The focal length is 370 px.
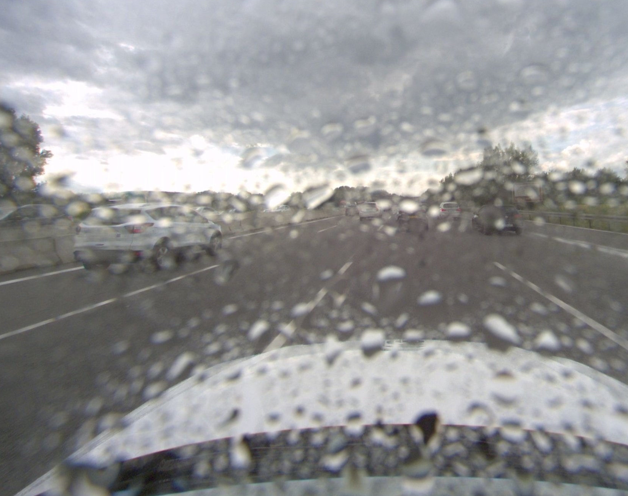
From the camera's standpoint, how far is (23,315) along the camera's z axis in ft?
21.7

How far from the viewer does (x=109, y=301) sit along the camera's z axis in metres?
6.99

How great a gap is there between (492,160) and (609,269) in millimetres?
45426

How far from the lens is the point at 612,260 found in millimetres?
7841

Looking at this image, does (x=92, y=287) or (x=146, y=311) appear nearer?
(x=146, y=311)

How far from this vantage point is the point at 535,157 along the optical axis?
4300 centimetres

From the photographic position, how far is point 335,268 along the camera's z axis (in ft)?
29.7

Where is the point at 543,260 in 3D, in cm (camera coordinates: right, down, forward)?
(564, 38, 827)

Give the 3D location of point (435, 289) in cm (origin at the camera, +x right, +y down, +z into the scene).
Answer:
(213, 72, 627)

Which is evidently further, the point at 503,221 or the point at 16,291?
the point at 503,221

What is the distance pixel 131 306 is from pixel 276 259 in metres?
4.46

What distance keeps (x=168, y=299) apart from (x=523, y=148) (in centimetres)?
5122

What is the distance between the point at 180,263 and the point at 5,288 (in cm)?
330

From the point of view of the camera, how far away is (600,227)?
16577 mm

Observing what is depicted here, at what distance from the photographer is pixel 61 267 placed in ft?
25.6

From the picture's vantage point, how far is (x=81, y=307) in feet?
21.8

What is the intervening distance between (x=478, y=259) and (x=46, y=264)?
896 centimetres

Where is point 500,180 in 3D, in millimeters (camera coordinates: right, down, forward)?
(25933, -9069, 46711)

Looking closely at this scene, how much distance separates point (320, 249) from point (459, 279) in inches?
246

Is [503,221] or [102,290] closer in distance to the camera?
[102,290]

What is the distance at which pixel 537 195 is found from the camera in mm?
39923

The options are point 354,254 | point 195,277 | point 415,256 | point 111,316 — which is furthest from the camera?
point 354,254

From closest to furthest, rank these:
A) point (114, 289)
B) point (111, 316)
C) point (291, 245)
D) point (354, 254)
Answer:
point (111, 316) → point (114, 289) → point (354, 254) → point (291, 245)
